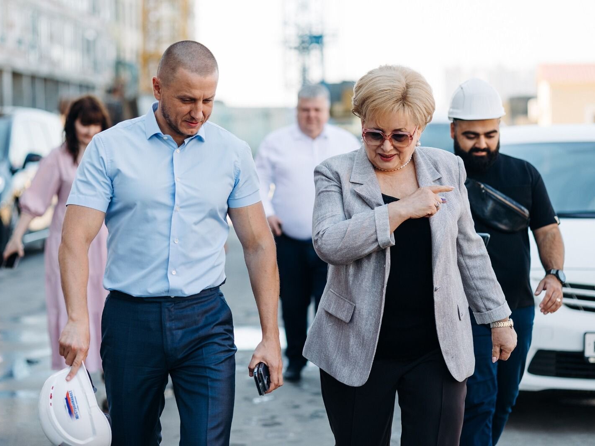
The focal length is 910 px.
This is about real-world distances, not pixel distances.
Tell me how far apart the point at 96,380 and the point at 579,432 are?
10.4ft

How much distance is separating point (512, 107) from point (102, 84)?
27.6 m

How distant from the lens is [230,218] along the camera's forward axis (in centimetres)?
320

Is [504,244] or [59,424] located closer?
[59,424]

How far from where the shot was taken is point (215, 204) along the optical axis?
10.3 ft

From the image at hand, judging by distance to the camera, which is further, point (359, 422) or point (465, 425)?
point (465, 425)

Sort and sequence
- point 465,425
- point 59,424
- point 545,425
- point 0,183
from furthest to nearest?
point 0,183
point 545,425
point 465,425
point 59,424

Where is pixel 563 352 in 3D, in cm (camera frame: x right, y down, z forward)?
(143, 70, 491)

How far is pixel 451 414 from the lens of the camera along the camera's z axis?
119 inches

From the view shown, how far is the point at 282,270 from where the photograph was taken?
6.51 metres

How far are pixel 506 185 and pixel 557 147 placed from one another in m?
2.24

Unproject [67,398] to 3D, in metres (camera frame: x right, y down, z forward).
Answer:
(-0.73, 0.56, 2.92)

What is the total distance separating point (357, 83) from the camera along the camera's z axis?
3019mm

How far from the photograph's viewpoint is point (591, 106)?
37.4m

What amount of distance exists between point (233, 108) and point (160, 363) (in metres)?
48.9

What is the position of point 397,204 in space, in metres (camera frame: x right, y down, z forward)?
(0.31, -0.06, 2.85)

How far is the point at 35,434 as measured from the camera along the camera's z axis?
5.12 m

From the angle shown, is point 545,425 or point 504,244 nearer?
point 504,244

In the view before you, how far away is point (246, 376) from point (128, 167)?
360cm

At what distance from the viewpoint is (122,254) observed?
10.2 ft

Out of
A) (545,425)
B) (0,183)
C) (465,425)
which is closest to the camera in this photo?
(465,425)

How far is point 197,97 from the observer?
3028 mm

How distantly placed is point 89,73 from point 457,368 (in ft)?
190
